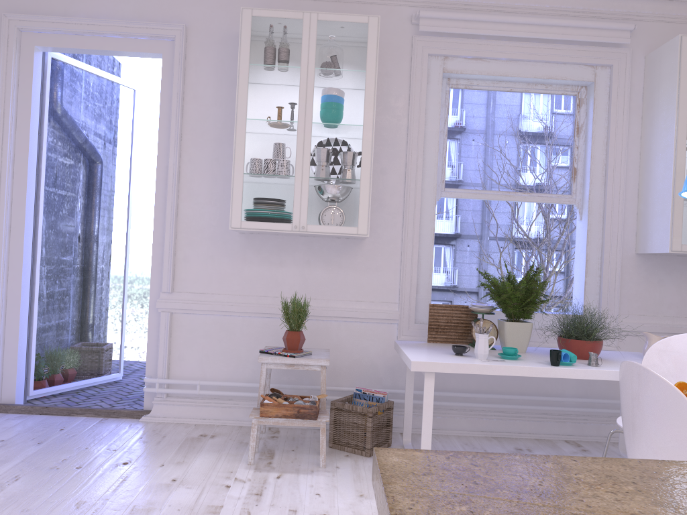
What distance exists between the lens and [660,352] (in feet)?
8.97

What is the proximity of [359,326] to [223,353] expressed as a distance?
0.91m

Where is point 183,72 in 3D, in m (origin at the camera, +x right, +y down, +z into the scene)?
(-1.03, -1.20, 3.84)

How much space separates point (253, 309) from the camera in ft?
12.6

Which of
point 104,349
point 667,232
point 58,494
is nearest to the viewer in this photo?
point 58,494

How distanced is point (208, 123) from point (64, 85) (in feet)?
4.00

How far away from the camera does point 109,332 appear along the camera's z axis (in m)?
4.72

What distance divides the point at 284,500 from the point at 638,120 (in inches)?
128

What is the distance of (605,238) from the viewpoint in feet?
12.9

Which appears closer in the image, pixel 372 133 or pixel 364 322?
pixel 372 133

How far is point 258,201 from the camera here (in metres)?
3.48

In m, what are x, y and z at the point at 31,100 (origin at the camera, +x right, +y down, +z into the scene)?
(-2.04, -1.02, 3.89)

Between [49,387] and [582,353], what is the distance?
3.55 m

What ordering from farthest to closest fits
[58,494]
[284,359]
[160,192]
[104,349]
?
[104,349], [160,192], [284,359], [58,494]

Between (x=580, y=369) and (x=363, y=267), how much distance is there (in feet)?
4.93

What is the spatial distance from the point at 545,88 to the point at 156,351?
3.16 metres

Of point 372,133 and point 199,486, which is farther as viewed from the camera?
point 372,133

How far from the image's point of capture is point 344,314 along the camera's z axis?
12.7ft

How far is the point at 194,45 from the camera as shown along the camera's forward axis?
387 centimetres

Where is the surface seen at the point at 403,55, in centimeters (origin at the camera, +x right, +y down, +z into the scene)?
(39, -133, 391)

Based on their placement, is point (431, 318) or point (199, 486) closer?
point (199, 486)

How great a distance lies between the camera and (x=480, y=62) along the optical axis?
13.0ft

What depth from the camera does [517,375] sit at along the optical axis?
9.50 feet
